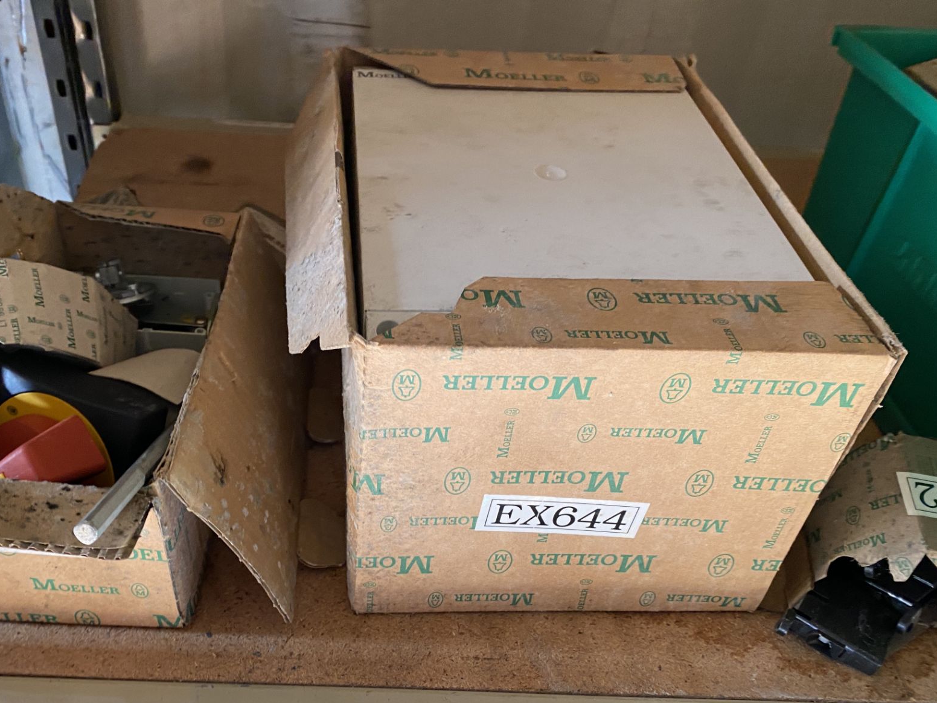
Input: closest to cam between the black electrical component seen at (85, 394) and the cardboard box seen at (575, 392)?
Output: I'd say the cardboard box.
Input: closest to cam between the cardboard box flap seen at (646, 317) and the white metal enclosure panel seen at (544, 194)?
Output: I'd say the cardboard box flap.
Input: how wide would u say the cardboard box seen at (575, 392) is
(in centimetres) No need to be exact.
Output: Roughly 25 centimetres.
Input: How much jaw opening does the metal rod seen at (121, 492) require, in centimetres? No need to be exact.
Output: 1 centimetre
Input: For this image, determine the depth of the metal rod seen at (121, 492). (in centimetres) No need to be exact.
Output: 49 centimetres.
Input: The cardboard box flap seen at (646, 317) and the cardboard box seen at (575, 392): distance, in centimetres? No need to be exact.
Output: About 4 centimetres, straight-line.
